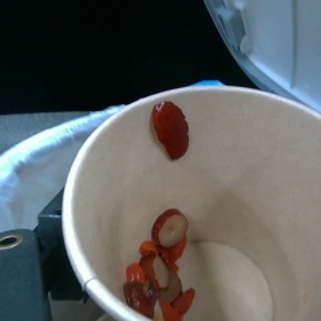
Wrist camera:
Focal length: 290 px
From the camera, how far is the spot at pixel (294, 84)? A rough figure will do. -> Maybe 19 cm.
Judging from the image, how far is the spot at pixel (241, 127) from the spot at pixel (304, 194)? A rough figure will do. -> 3 cm
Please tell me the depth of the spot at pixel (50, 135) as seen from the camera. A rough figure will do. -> I'd say 17 cm.
